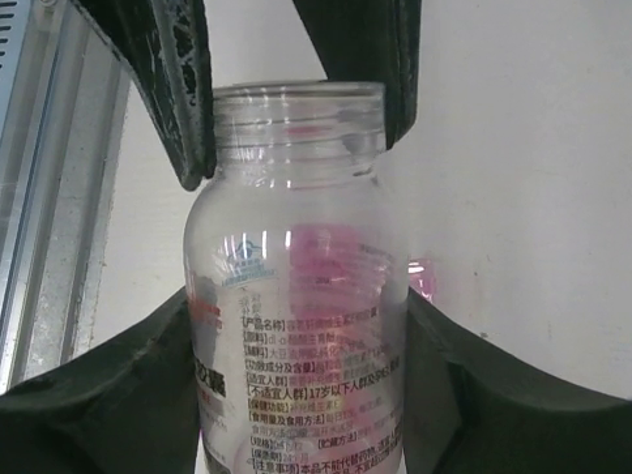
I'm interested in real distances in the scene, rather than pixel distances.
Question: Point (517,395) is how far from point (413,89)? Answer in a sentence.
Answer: The distance is about 6.5 cm.

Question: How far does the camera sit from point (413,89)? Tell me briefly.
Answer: 10.7 cm from the camera.

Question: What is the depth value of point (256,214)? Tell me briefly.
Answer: About 9.4 cm from the camera.

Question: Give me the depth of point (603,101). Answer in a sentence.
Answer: The camera is 31.8 cm from point (603,101).

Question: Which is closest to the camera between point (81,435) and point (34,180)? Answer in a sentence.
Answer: Point (81,435) is closer to the camera.

